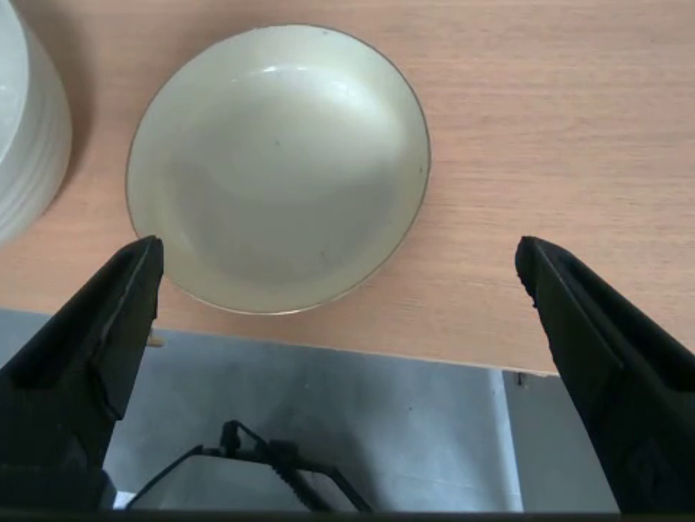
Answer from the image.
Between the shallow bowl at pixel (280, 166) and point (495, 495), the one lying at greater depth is point (495, 495).
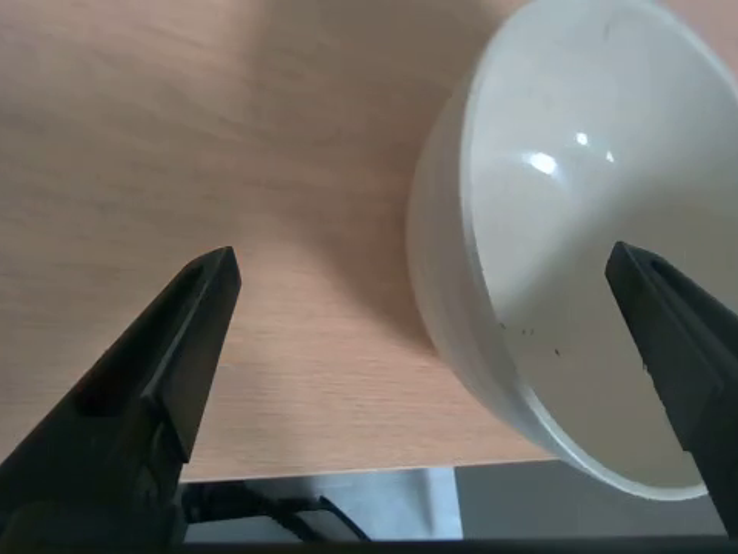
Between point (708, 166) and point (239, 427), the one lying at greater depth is point (708, 166).
